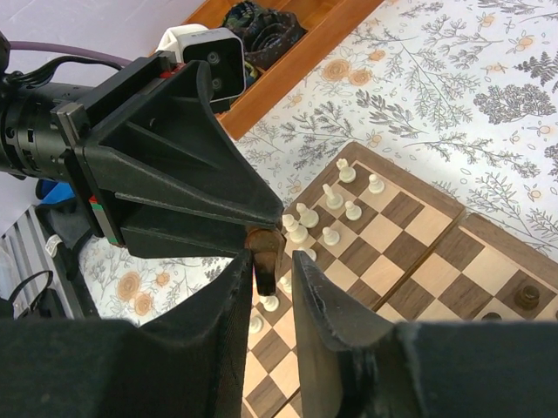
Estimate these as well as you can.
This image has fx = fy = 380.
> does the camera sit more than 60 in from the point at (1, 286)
No.
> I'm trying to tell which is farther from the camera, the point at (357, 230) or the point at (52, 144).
Probably the point at (357, 230).
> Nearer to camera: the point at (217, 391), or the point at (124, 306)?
The point at (217, 391).
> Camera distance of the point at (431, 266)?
Depth: 13.0 in.
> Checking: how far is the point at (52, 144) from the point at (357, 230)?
Estimated: 10.7 in.
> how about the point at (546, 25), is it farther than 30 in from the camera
No.
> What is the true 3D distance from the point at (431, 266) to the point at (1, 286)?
25.6 in
